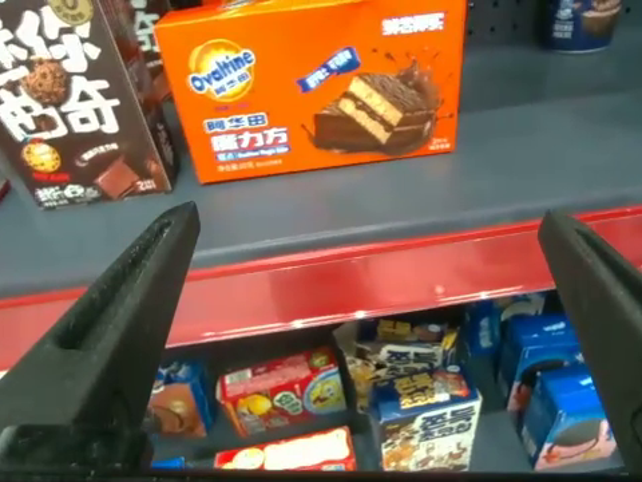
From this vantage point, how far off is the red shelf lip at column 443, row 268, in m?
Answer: ~0.238 m
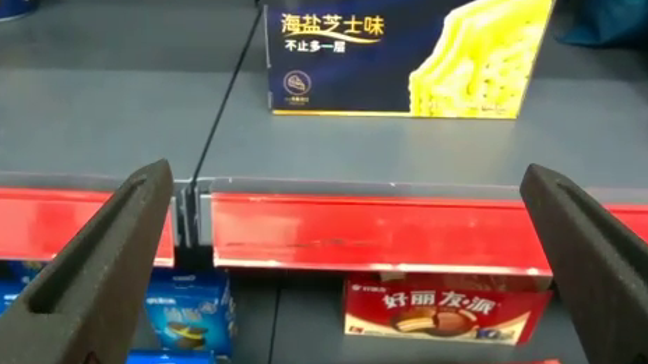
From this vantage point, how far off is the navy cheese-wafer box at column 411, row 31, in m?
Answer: ~0.296 m
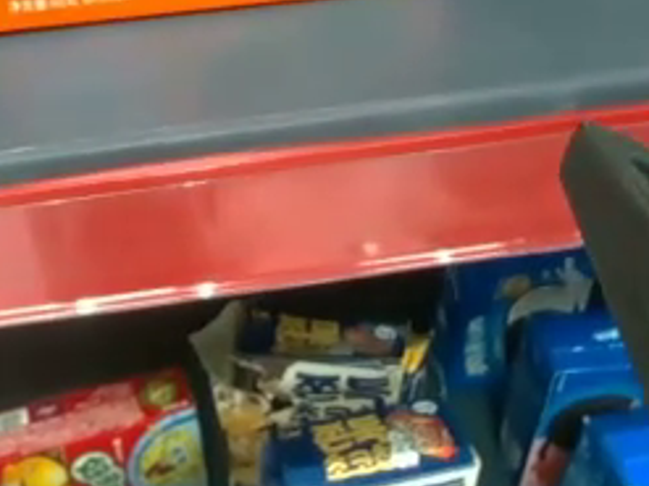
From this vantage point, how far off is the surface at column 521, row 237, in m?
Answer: ~0.273 m
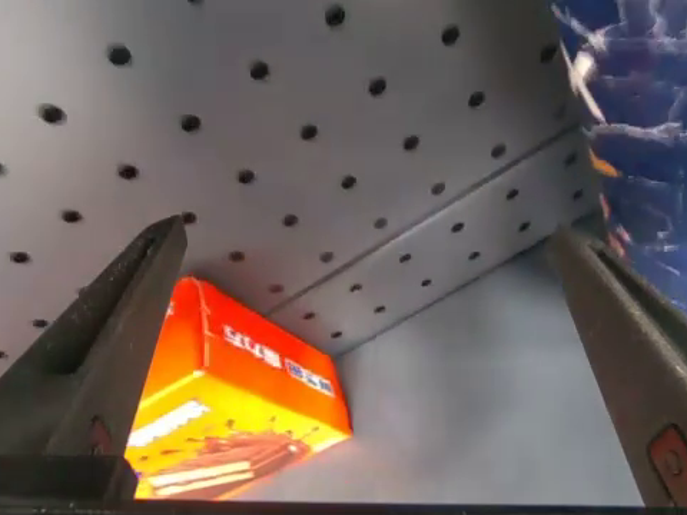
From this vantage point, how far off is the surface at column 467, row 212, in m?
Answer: ~0.188 m
